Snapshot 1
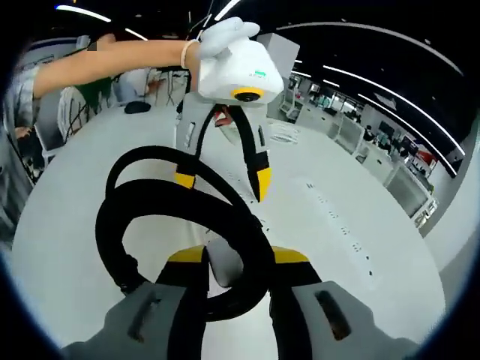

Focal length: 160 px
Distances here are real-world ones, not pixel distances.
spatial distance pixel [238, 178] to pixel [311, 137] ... 54.7 cm
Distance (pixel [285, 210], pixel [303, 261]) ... 17.2 cm
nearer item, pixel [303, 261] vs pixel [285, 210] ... pixel [303, 261]
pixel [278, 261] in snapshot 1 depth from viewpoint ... 8.4 cm
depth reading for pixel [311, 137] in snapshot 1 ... 66.7 cm
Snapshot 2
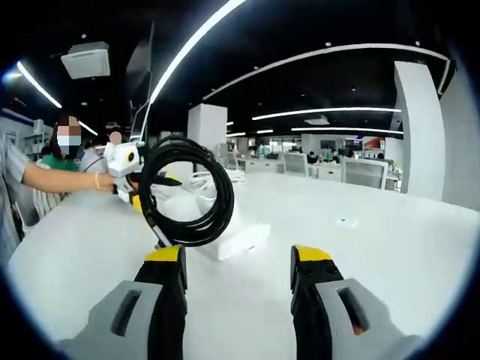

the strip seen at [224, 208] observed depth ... 14.6 cm
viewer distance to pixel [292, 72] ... 259.7 cm
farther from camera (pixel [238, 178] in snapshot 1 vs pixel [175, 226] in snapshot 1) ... pixel [238, 178] in snapshot 1
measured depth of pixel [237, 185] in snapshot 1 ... 26.8 cm
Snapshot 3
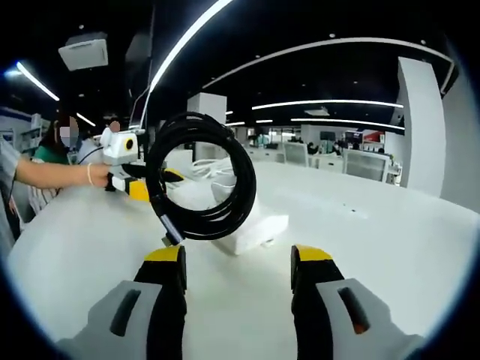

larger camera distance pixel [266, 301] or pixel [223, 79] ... pixel [223, 79]
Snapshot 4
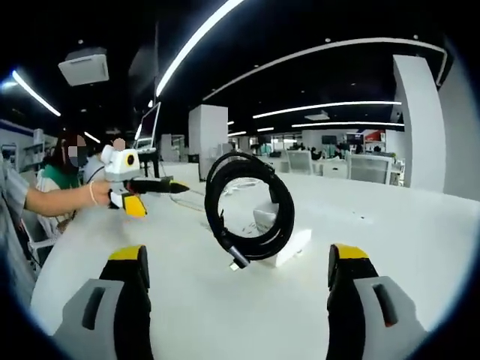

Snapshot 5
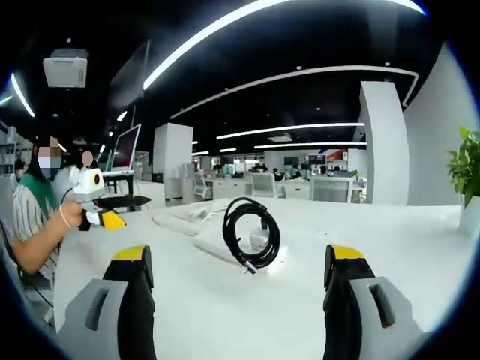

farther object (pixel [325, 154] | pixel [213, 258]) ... pixel [325, 154]
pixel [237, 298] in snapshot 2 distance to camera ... 11.3 cm
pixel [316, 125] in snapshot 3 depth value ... 439.8 cm
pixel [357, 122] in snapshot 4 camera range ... 372.3 cm
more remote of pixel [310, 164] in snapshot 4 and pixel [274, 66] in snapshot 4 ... pixel [274, 66] in snapshot 4
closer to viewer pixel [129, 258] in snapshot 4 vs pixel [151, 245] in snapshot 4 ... pixel [129, 258] in snapshot 4
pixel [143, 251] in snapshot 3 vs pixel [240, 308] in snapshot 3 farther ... pixel [143, 251] in snapshot 3
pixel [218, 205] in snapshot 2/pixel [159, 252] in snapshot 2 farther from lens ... pixel [218, 205] in snapshot 2
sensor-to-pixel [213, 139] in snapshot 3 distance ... 13.4 cm
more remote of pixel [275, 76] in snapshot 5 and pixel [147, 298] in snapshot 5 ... pixel [275, 76] in snapshot 5
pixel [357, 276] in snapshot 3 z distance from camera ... 10.4 cm
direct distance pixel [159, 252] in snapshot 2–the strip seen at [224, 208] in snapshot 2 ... 7.3 cm
